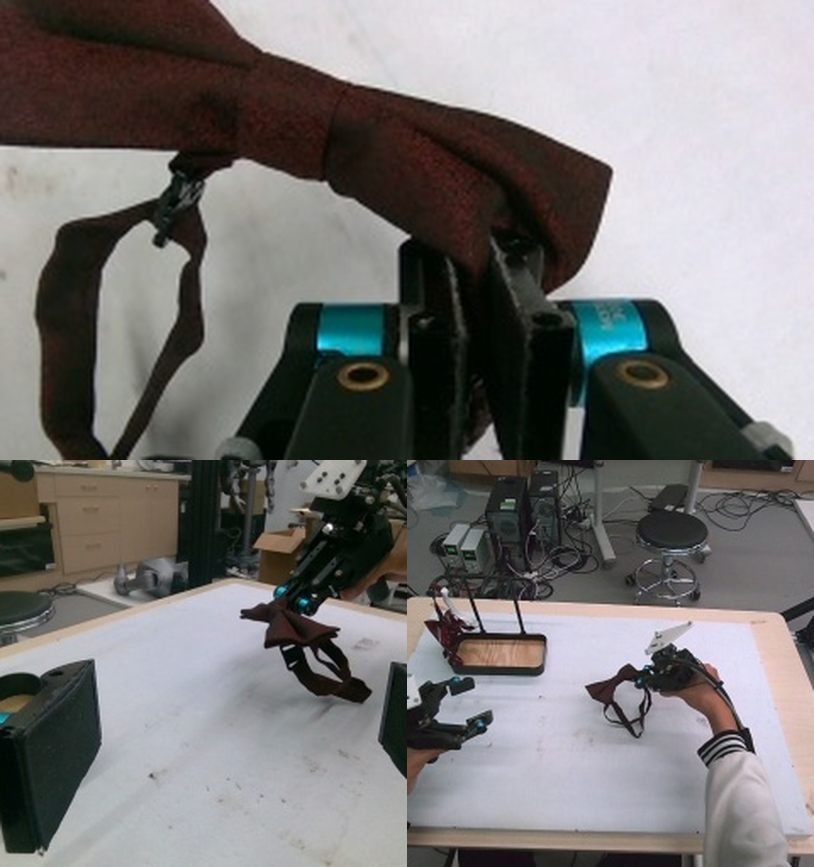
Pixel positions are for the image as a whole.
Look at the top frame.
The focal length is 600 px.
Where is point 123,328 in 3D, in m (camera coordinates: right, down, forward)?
(-0.078, 0.027, 0.164)

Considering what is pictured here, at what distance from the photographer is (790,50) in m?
0.225

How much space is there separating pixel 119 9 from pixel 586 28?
0.589 feet

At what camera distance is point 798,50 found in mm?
225

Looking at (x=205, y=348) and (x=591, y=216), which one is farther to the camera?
(x=205, y=348)

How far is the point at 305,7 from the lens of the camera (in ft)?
0.735

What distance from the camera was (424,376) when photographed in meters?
0.080

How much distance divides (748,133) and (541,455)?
17.0 cm

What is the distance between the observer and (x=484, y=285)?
9.5cm

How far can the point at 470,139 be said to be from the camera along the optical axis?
3.74 inches

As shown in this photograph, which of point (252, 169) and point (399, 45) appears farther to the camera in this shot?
point (399, 45)

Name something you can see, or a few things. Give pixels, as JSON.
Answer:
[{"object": "bow tie", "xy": [232, 95]}]

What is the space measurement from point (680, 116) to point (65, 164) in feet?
0.665

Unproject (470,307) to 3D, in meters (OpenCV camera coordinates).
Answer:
(0.010, 0.013, 0.097)

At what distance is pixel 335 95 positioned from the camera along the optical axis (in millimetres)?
92

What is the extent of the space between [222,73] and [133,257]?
10.2 cm

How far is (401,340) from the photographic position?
0.082m

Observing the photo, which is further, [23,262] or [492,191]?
[23,262]
